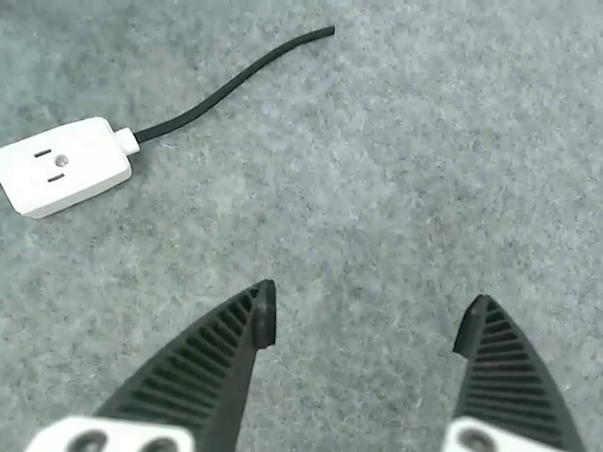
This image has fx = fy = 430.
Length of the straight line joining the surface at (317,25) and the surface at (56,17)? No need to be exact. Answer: 14 centimeters.
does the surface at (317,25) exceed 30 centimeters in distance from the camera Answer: Nope.
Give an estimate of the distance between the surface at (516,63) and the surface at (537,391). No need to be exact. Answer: 25 centimeters.
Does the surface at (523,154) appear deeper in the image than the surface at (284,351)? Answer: Yep.
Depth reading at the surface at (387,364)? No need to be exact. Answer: 22 centimeters.
